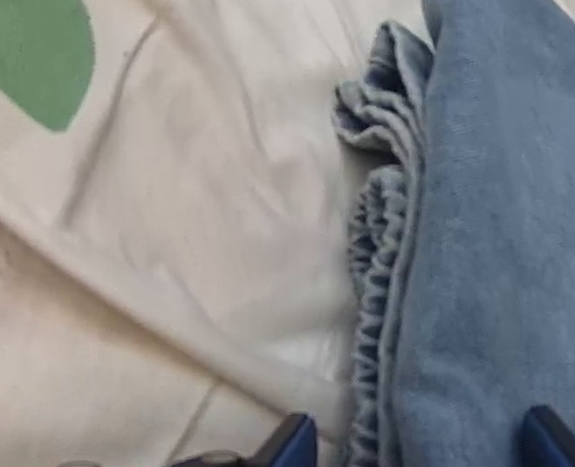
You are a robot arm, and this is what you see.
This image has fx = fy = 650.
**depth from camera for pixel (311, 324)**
About 17.8 centimeters.

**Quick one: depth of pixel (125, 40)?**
About 17.0 centimeters.

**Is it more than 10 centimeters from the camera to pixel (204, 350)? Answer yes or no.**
Yes.

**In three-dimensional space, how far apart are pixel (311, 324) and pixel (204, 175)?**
About 5.0 centimeters.

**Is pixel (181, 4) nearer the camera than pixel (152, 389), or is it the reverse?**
Pixel (152, 389).

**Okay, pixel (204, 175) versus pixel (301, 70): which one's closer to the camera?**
Pixel (204, 175).

